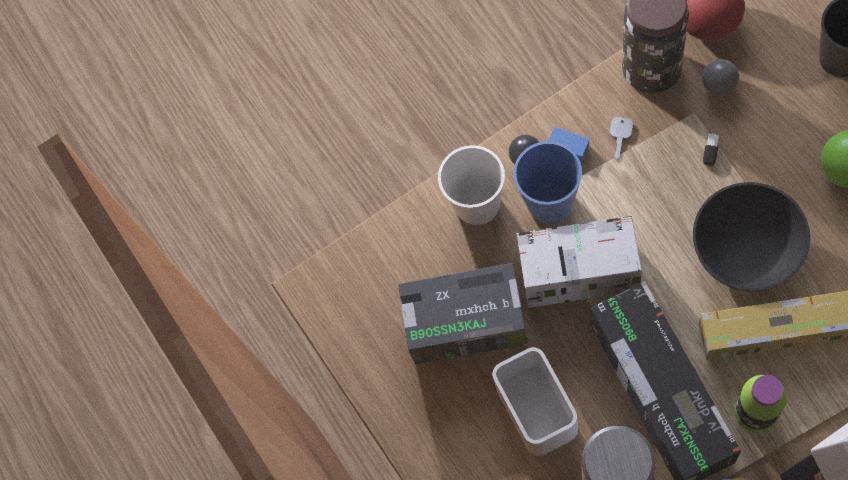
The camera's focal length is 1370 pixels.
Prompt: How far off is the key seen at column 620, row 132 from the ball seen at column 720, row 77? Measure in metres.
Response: Roughly 0.13 meters.

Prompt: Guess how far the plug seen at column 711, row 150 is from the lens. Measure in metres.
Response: Estimated at 1.58 meters.

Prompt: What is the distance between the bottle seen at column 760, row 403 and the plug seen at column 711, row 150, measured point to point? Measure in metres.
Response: Approximately 0.33 meters.

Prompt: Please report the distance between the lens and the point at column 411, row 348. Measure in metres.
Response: Close to 1.49 meters.

